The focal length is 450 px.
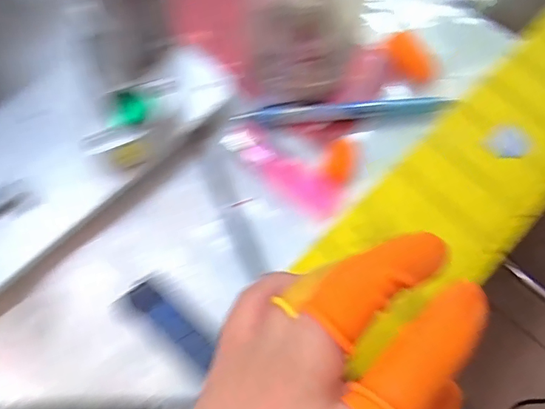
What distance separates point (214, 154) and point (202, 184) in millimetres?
21

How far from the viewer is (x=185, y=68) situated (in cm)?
29.0

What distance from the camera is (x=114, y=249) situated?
0.833 feet

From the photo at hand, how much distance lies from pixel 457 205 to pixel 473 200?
11 millimetres

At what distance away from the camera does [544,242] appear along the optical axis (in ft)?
3.95

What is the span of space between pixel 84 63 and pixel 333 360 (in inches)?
9.08

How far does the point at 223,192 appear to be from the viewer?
27.5 centimetres

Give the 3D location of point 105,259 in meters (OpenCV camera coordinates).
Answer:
(-0.094, 0.031, 0.251)

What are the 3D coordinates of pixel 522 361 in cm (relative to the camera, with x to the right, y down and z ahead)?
(50.5, 31.7, 90.6)

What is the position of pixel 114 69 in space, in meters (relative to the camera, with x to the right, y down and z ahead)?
(-0.094, -0.080, 0.266)

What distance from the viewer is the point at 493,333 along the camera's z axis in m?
0.94

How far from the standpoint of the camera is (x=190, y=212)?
0.884 ft

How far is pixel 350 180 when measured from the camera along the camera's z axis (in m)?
0.28

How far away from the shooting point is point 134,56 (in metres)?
0.27

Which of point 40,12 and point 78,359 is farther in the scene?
point 40,12

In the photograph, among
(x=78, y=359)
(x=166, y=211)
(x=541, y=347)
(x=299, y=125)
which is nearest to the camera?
(x=78, y=359)

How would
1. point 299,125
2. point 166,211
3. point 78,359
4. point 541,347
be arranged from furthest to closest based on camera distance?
1. point 541,347
2. point 299,125
3. point 166,211
4. point 78,359

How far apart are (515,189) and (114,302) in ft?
0.81

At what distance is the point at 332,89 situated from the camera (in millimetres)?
306

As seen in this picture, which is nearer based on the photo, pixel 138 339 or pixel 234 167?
pixel 138 339

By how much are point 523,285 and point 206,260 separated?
0.89 m

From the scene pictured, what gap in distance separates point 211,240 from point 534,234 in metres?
1.22

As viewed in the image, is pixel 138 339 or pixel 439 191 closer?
pixel 138 339
